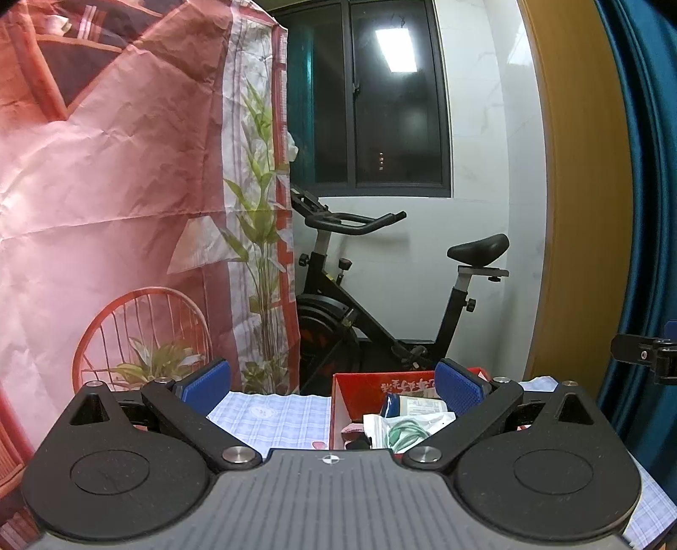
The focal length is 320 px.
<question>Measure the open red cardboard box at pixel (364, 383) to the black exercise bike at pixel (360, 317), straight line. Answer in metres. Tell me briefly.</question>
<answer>Around 0.71 m, point to point.</answer>
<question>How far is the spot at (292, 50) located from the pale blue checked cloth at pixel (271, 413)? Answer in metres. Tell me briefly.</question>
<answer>Roughly 1.93 m.</answer>
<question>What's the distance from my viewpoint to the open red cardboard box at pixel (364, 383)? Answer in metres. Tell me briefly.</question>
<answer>About 0.60 m.</answer>
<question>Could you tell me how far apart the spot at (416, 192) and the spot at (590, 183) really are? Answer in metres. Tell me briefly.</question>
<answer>About 0.87 m apart.</answer>
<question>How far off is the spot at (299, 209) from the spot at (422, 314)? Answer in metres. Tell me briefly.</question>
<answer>My estimate is 0.77 m.</answer>
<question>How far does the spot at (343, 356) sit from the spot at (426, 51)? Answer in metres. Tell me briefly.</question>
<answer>Somewhere around 1.61 m.</answer>
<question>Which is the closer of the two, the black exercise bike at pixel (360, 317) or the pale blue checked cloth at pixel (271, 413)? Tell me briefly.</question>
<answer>That's the pale blue checked cloth.</answer>
